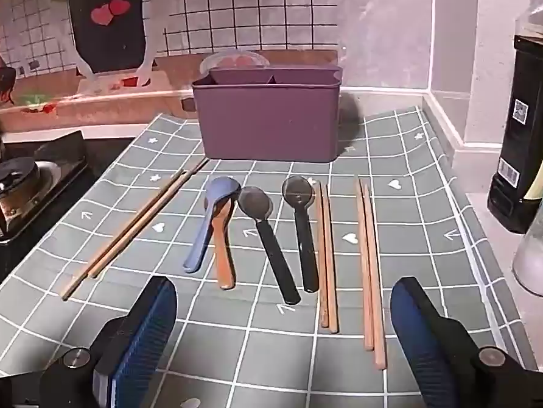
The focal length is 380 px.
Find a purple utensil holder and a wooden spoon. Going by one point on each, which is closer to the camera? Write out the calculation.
Purple utensil holder: at (273, 111), depth: about 45.1 cm
Wooden spoon: at (222, 213), depth: about 38.6 cm
Depths: 38.6 < 45.1
Closer to the camera: wooden spoon
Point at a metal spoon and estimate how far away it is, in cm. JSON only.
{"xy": [255, 205], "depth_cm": 40.0}
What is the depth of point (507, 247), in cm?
31.8
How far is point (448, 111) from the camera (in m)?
0.451
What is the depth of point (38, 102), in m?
0.666
